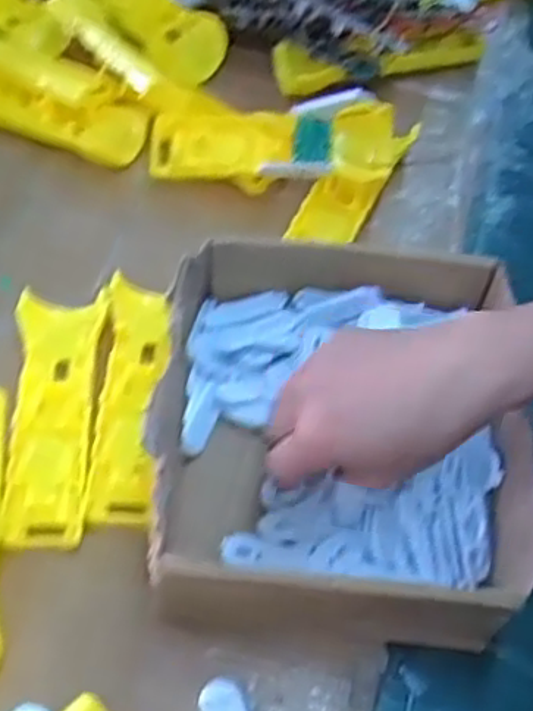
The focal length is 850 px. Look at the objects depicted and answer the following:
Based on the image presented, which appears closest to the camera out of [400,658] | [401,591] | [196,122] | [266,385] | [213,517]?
[401,591]

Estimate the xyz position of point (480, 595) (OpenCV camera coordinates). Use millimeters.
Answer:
(95, 106, 372)

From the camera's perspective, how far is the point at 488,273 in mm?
492

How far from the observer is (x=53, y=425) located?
477mm

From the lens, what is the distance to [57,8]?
0.680 m

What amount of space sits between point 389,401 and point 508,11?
513 mm

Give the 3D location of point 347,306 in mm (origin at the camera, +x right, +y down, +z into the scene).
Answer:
(47, -29, 504)

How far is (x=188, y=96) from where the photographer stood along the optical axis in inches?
23.90

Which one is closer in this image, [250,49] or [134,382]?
[134,382]

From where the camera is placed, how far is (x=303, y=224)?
0.562 meters

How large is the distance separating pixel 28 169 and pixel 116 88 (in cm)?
8.7

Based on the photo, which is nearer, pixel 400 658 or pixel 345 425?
pixel 345 425

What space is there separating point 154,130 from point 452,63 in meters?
0.250

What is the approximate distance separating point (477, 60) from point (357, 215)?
201mm

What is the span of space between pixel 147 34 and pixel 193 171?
0.183 m

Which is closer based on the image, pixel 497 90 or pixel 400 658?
pixel 400 658

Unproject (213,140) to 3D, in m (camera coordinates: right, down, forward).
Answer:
(-0.036, -0.147, 0.594)

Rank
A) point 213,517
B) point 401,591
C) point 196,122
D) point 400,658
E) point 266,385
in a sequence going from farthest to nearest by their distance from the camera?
point 213,517, point 196,122, point 266,385, point 400,658, point 401,591

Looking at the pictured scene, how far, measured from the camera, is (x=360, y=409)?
1.251 ft

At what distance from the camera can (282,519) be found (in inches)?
17.70

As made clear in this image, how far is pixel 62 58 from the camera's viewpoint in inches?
25.54

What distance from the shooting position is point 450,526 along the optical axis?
0.435m

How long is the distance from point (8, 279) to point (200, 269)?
145 millimetres
